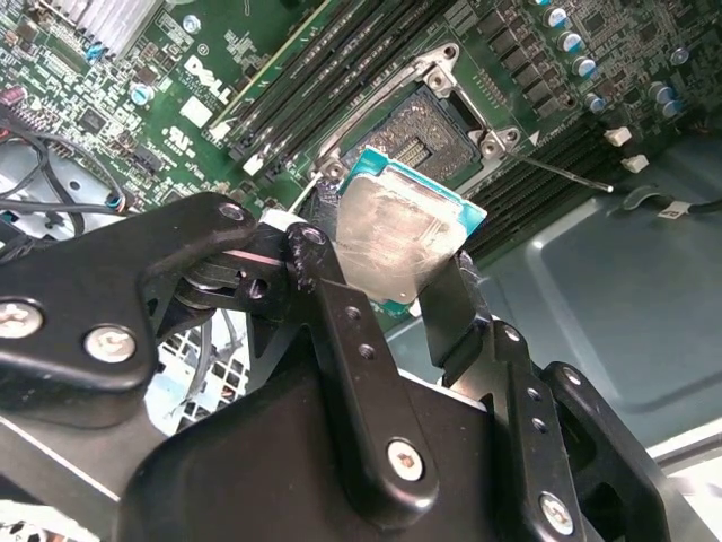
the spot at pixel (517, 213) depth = 26.4 cm
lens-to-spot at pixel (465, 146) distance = 24.1 cm
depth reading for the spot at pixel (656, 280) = 20.5 cm
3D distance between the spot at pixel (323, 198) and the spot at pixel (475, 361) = 6.6 cm
